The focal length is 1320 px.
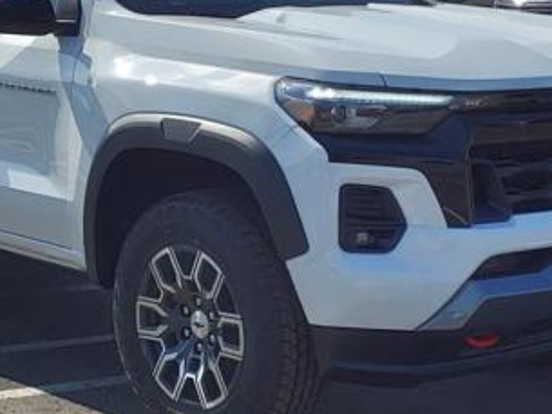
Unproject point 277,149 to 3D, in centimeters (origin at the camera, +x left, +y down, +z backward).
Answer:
(-1, -17, -396)

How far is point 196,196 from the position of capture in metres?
4.32

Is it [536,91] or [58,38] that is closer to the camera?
[536,91]

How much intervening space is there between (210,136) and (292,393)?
2.75 ft

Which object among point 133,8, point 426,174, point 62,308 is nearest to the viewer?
point 426,174

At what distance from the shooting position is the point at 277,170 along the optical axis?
3.94m

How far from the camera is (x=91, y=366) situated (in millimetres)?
5487

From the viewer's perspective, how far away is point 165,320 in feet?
14.6

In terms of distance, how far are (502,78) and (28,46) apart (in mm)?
1823

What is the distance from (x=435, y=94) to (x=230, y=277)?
849mm

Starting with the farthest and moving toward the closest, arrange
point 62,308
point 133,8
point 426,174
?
point 62,308, point 133,8, point 426,174

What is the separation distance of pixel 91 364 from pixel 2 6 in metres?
1.68

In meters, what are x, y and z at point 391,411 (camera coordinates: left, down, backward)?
(-0.44, 0.77, -5.06)

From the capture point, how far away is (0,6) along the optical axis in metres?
4.56

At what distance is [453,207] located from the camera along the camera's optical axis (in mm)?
3859

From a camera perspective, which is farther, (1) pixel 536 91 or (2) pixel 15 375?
(2) pixel 15 375

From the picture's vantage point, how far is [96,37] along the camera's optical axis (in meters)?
4.64

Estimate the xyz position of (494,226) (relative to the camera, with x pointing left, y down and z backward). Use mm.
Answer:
(-637, 58, -3904)

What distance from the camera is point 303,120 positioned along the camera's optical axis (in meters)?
3.93

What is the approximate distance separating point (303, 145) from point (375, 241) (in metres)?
0.35

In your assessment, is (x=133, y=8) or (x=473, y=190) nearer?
(x=473, y=190)

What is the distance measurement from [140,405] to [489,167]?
1.79 metres

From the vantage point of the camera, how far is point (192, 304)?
4347 millimetres
